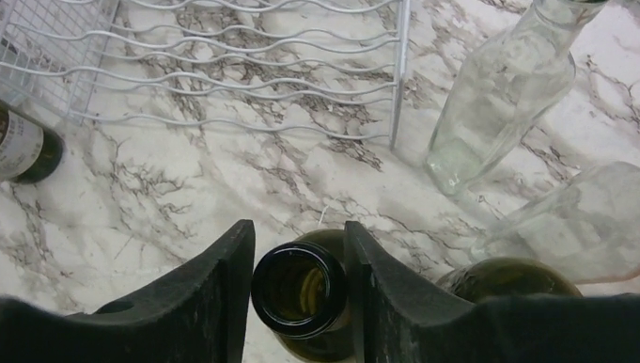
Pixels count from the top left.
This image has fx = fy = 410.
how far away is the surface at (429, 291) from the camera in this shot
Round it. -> 0.08 metres
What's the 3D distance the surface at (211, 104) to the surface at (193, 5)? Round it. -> 0.15 metres
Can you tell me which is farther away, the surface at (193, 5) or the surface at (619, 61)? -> The surface at (193, 5)
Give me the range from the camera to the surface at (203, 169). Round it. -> 0.45 metres
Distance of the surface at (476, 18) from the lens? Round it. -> 0.47 metres
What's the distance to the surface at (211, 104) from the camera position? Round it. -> 0.47 metres
